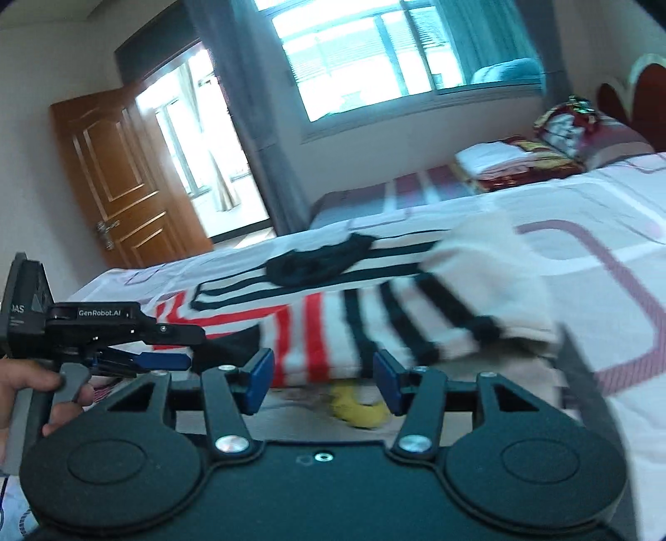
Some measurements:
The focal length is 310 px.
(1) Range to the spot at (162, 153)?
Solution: About 208 centimetres
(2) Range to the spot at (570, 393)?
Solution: About 15 centimetres
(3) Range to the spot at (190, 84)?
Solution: About 286 centimetres
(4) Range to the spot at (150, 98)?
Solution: About 194 centimetres
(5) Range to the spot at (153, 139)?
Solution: About 198 centimetres
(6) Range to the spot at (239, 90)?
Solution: About 154 centimetres
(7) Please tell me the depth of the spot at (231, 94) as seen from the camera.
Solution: About 156 centimetres
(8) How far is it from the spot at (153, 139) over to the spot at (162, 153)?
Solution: About 15 centimetres
